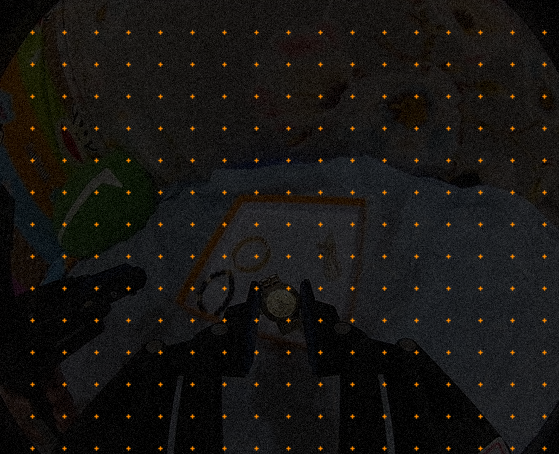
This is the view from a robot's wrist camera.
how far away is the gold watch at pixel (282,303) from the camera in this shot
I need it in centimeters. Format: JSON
{"value_cm": 11.5}
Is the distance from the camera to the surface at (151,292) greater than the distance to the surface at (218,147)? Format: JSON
{"value": false}
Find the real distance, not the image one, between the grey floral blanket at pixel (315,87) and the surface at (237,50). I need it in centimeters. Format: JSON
{"value_cm": 13.6}
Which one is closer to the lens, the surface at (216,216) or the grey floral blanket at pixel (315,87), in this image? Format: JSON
{"value": "grey floral blanket at pixel (315,87)"}
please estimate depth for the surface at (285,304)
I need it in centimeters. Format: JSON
{"value_cm": 11.4}
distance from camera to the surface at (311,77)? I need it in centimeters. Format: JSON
{"value_cm": 25.4}
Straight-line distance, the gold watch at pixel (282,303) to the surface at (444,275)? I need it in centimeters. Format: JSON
{"value_cm": 22.6}
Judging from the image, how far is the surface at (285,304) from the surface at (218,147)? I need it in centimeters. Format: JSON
{"value_cm": 38.9}
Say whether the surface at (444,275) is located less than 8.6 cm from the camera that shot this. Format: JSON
{"value": false}
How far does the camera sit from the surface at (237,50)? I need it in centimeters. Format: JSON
{"value_cm": 23.6}
